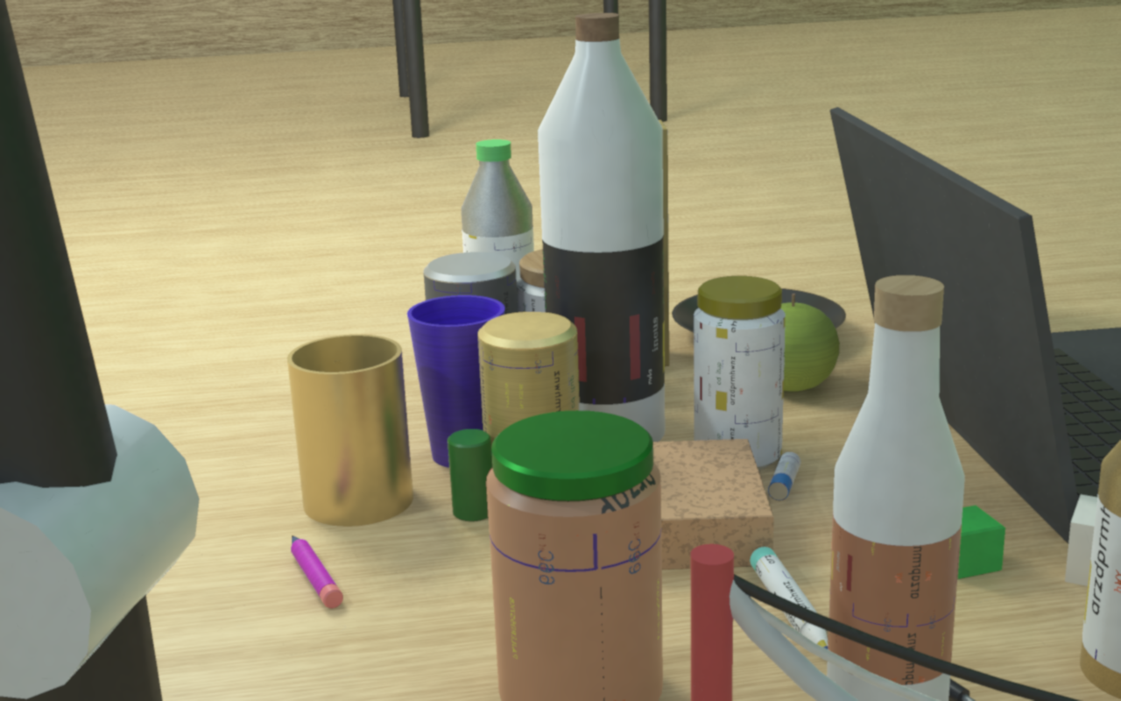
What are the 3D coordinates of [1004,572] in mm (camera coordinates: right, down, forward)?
(269, 134, 835)

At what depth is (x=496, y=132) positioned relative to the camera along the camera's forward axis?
216.1 centimetres

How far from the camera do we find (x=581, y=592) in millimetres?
661

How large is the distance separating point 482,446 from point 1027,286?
0.353 metres

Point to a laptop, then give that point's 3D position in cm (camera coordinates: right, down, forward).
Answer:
(988, 321), at (27.3, -1.9, 88.2)

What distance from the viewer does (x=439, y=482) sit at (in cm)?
98.1

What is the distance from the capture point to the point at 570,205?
3.136ft

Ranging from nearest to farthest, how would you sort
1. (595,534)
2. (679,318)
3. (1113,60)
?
(595,534) → (679,318) → (1113,60)

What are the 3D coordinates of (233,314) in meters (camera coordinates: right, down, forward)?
(-0.321, -0.036, 1.355)

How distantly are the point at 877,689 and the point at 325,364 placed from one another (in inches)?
17.89

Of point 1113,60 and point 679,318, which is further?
point 1113,60

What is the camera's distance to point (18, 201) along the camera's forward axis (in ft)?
1.622

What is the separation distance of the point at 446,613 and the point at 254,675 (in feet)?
0.383

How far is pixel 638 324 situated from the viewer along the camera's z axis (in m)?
0.987

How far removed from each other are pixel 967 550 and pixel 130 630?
49.4cm

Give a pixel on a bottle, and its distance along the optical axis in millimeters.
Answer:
[898,503], 628 millimeters

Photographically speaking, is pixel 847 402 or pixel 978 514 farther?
pixel 847 402

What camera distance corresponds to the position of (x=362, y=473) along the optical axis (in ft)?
2.986

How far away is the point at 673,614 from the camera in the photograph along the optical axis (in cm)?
80.3
